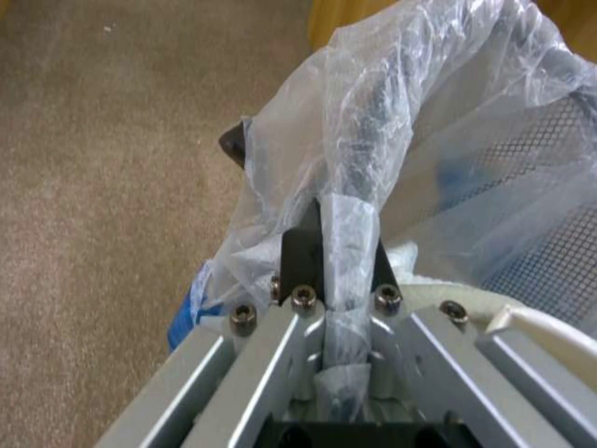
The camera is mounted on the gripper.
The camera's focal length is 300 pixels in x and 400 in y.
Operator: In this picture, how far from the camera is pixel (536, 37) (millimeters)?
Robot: 134 mm.
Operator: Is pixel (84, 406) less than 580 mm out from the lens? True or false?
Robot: True.
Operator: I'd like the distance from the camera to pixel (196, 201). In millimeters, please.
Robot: 487 mm.
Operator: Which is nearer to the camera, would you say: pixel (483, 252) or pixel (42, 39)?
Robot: Pixel (483, 252).
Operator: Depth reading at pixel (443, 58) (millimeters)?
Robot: 124 mm.
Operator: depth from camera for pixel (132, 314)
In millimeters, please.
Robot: 375 mm.
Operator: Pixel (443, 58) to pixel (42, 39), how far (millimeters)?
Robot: 729 mm.
